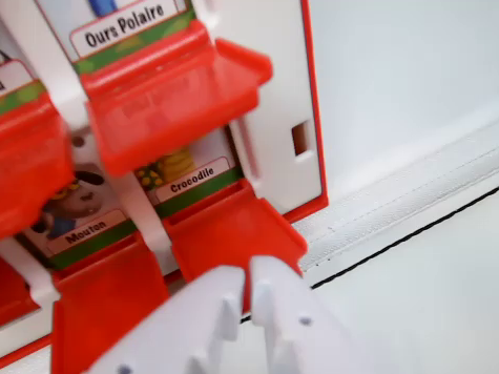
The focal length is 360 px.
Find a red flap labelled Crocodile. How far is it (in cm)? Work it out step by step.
Pixel: (233, 233)
Opposite edges: (168, 233), (290, 225)
Span in pixels = √((290 − 168)² + (233 − 225)²) = 122 px
Actual span ≈ 3.2 cm
Depth = focal length × actual span ÷ span in pixels = 360 × 3.2 ÷ 122 = 9.4 cm
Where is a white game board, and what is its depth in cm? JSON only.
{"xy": [274, 99], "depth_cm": 8.2}
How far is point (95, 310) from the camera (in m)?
0.086
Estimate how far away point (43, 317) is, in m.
0.098
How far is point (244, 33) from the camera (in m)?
0.071
